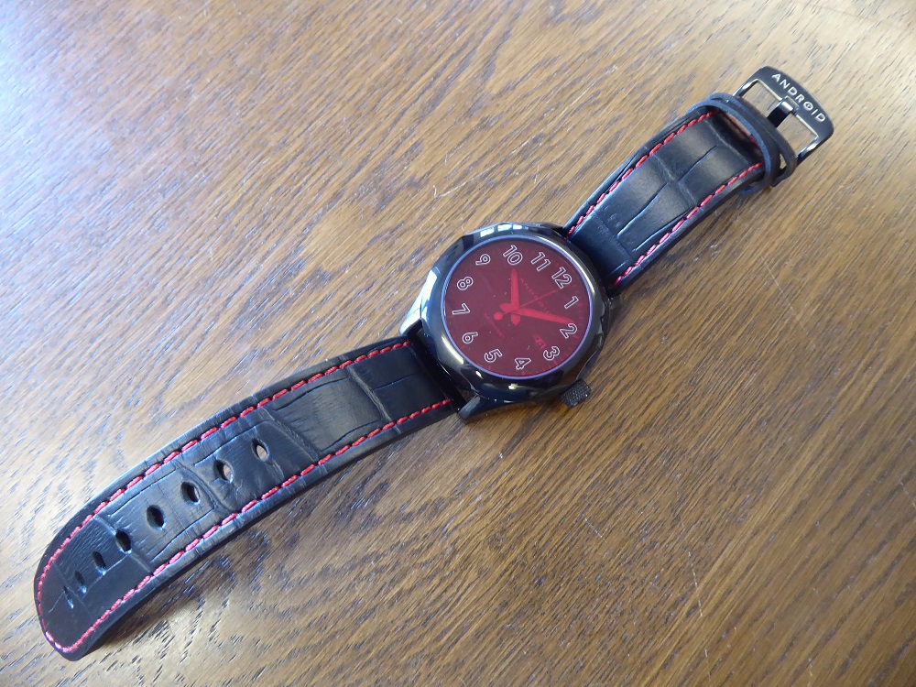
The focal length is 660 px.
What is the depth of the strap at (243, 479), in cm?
14.4
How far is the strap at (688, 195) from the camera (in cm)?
16.2
